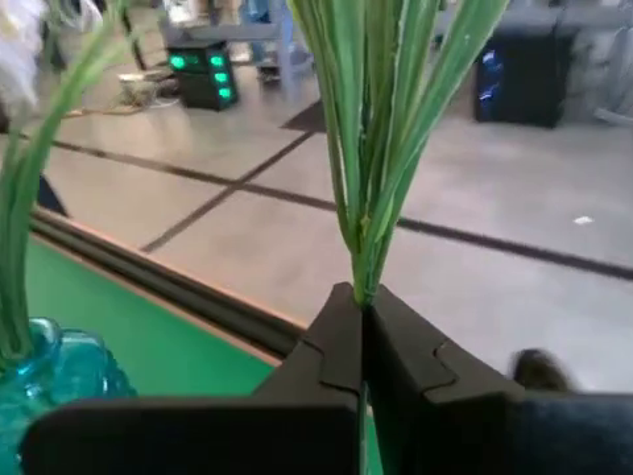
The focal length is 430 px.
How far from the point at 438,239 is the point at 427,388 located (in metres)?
1.807

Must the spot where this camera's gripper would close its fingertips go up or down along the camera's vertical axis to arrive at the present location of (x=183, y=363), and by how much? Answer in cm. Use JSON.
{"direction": "down", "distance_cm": 7.2}

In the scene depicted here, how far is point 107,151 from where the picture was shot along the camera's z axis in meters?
2.936

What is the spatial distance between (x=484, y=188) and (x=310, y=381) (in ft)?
7.137

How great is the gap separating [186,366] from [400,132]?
267 millimetres

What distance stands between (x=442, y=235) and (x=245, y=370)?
1633 mm

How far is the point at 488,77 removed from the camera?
8.453ft

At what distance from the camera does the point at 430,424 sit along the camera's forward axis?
60mm

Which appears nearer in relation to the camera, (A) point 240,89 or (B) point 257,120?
(B) point 257,120

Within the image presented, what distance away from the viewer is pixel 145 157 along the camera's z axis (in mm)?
2749

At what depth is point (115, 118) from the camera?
350.6 cm

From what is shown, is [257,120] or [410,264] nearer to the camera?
[410,264]

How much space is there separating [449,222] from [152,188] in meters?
1.610

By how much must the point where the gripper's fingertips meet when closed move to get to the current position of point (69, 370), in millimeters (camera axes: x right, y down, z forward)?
(-117, 39, 74)

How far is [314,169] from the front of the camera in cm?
234.0

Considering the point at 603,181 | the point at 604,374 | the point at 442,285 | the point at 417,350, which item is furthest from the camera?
the point at 603,181

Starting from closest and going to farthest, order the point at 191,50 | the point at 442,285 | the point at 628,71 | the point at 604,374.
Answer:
1. the point at 604,374
2. the point at 442,285
3. the point at 628,71
4. the point at 191,50

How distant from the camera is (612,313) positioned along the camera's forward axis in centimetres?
137.8

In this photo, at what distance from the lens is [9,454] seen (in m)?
0.174

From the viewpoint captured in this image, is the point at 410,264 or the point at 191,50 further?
the point at 191,50

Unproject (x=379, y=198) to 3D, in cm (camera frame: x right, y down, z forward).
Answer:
(1.4, -0.9, 9.5)

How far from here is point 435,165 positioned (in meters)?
2.299

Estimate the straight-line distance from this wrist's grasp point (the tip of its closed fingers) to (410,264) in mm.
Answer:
1621

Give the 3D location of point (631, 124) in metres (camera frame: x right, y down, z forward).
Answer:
(1.779, -0.638, 2.411)

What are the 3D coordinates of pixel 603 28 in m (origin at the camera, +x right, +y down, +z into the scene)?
(1.586, -1.155, 2.353)

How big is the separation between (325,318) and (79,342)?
0.159 m

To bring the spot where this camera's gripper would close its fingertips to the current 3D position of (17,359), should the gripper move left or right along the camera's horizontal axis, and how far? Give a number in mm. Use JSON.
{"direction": "left", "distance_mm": 131}
